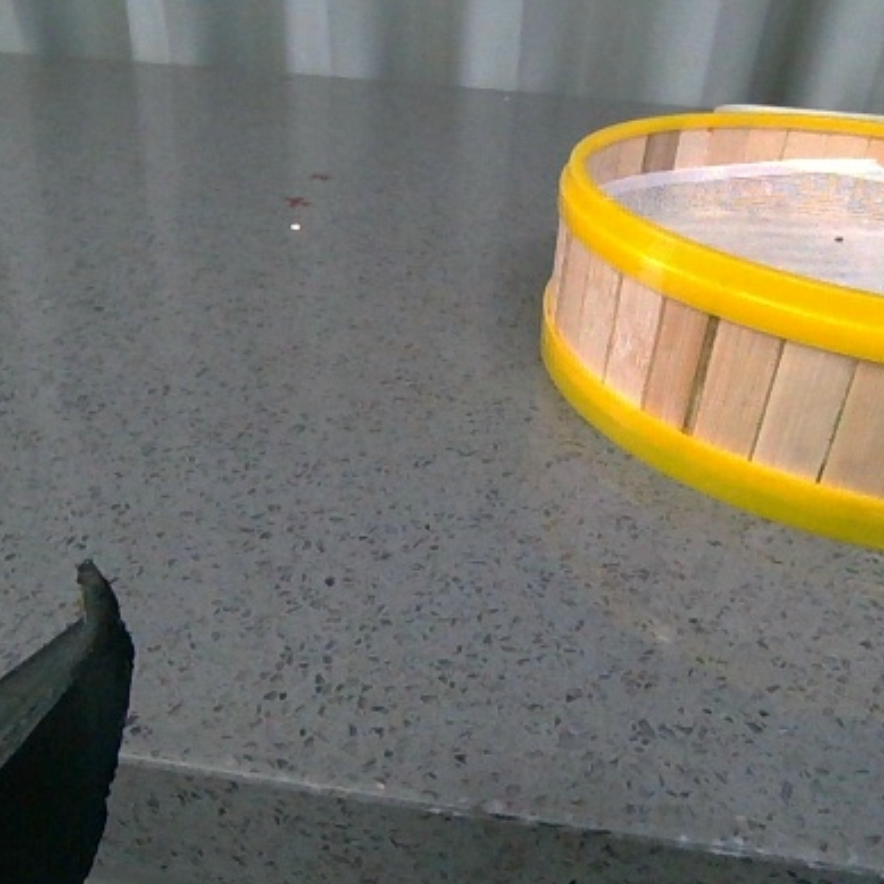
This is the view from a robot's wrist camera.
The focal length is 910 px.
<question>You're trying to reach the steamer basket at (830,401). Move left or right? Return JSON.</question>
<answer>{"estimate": "right"}</answer>
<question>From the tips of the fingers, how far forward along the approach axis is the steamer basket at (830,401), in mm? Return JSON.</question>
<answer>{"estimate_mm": 124}</answer>
